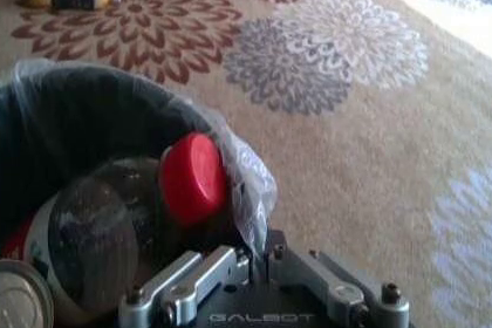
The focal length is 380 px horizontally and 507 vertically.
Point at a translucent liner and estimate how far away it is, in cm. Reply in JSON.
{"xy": [27, 81], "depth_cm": 21.7}
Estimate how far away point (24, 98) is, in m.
0.217
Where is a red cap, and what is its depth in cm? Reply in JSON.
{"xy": [193, 177], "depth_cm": 16.2}
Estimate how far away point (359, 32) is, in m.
1.079
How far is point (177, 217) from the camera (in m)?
0.165
